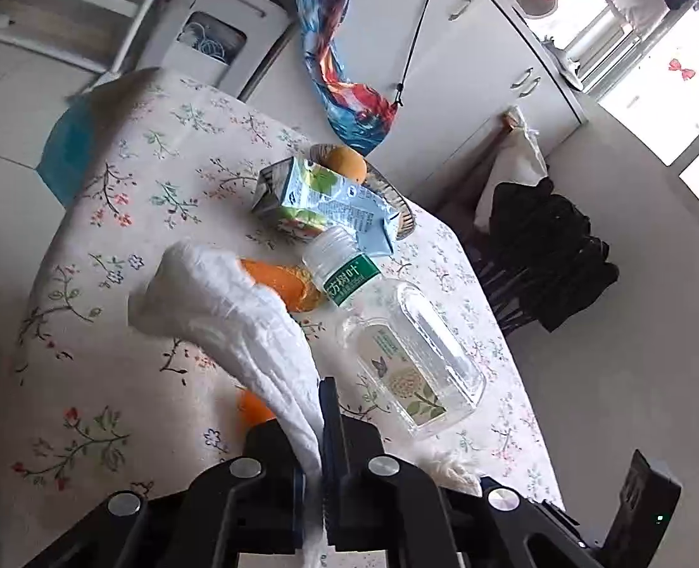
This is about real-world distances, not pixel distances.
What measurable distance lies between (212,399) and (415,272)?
304 millimetres

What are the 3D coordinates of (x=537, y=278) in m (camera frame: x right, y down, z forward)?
(0.622, -0.021, 1.188)

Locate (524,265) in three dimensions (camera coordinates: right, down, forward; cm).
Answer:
(60.7, -6.5, 125.8)

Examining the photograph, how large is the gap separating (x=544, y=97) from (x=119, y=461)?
175.0 centimetres

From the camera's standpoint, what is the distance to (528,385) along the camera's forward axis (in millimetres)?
1398

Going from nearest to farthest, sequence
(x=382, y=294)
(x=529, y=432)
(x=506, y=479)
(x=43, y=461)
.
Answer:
(x=43, y=461) < (x=382, y=294) < (x=506, y=479) < (x=529, y=432)

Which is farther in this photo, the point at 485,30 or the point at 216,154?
the point at 485,30

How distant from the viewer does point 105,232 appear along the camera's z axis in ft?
0.602

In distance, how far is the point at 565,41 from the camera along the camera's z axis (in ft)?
4.912

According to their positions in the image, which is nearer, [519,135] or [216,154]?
[216,154]

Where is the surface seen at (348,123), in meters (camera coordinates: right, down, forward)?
(0.006, -0.539, 1.246)

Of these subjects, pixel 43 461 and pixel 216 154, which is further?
pixel 216 154

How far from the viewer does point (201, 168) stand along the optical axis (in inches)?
11.05

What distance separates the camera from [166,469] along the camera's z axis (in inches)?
5.38

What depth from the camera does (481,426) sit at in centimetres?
33.4

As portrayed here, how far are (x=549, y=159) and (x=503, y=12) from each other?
755 millimetres

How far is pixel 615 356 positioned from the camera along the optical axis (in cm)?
115.7

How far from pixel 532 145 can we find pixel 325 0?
3.178 ft

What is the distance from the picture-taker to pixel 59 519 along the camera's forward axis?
9.1 centimetres

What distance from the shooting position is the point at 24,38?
76.8cm

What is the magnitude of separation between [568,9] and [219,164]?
6.757 ft

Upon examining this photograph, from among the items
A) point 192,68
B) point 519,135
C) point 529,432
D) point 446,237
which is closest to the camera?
point 529,432

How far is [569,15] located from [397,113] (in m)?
1.202
